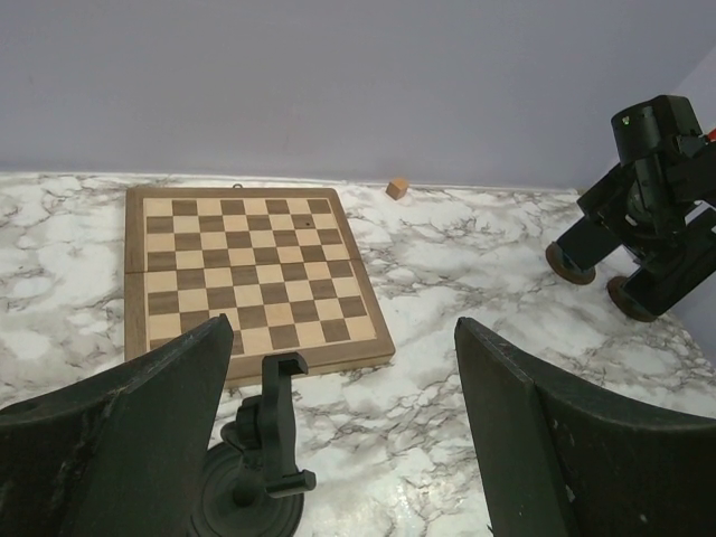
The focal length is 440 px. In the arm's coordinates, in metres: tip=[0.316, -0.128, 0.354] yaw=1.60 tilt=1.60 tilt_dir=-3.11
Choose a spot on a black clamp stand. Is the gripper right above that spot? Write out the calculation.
Black clamp stand: at (244, 486)
Going straight down, the gripper lands at: (286, 453)
Error right in the picture ≈ -0.013 m
Error up in the picture ≈ 0.026 m (measured parallel to the ground, though from here the point appears below the landing spot)
Picture right, in the arm's axes = (cos(yaw), sin(yaw)) = (cos(1.60), sin(1.60)) = (-0.029, 1.000)
Picture up, in the arm's axes = (-sin(yaw), cos(yaw)) = (-1.000, -0.029)
Move = error right × picture right + error up × picture up = -0.013 × (-0.029, 1.000) + 0.026 × (-1.000, -0.029) = (-0.026, -0.014) m
New position = tip + move = (0.316, -0.128) + (-0.026, -0.014) = (0.290, -0.142) m
Length of the move = √((-0.026)² + (-0.014)²) = 0.030 m
Lined up (within 0.02 m)? 0.030 ≥ 0.02, so no
